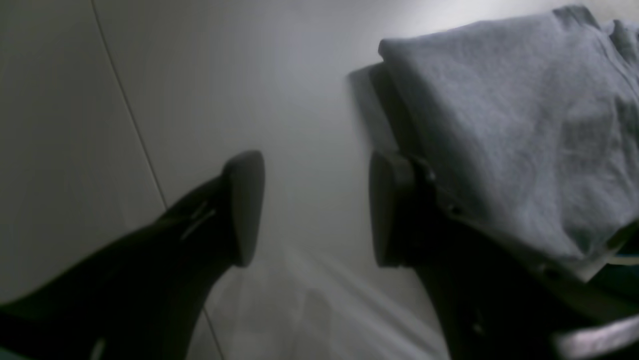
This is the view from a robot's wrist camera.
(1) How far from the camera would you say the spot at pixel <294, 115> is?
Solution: roughly 17.7 cm
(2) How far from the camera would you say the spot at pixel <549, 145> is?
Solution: roughly 20.5 cm
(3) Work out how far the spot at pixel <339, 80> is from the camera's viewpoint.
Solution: roughly 18.8 cm
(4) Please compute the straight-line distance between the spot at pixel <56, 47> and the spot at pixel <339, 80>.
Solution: roughly 17.0 cm
